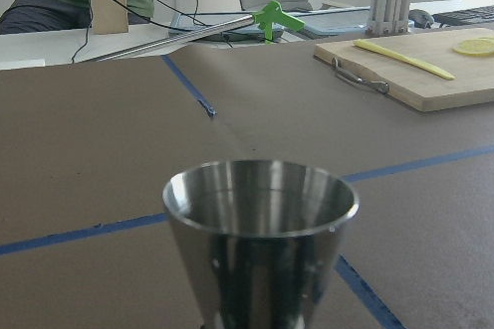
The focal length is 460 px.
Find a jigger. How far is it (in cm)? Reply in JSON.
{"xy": [252, 264], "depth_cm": 15.5}
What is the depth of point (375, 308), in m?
0.250
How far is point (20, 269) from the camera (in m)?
0.279
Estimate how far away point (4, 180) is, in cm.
37.4
